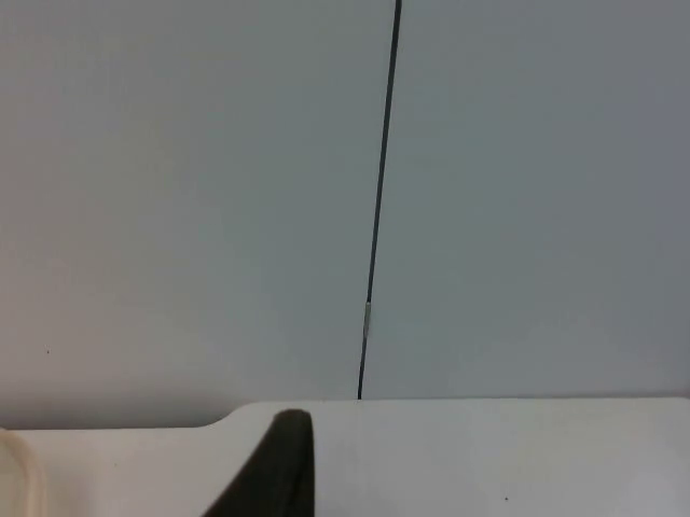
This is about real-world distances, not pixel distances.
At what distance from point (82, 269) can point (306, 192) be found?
19.8cm

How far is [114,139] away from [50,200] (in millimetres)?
78

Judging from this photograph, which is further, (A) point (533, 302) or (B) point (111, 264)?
(A) point (533, 302)

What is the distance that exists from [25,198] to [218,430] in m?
0.28

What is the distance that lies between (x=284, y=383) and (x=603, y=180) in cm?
34.9

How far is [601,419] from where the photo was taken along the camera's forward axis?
2.218ft

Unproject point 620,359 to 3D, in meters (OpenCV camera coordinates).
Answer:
(0.274, 0.081, 0.657)

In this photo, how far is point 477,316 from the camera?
0.60m

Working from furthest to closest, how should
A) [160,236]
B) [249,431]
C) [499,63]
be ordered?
[249,431]
[160,236]
[499,63]

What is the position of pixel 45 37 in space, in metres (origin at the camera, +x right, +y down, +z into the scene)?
(-0.183, -0.148, 0.407)

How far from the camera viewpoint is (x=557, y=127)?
0.47 meters

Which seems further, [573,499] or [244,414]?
[244,414]

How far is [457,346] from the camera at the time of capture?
2.066 feet

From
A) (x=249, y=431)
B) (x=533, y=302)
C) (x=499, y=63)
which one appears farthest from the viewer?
(x=249, y=431)

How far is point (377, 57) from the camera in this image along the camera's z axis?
16.78 inches

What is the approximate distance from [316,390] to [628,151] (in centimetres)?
36.1

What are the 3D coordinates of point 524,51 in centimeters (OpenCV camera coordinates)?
(11.7, -14.7, 43.0)

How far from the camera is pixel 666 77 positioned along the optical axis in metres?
0.45

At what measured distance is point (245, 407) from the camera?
66.7cm

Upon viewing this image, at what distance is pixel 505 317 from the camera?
1.984 ft

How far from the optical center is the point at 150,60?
421 millimetres

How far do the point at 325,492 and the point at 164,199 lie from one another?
0.30 m

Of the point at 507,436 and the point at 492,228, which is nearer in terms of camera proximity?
the point at 492,228
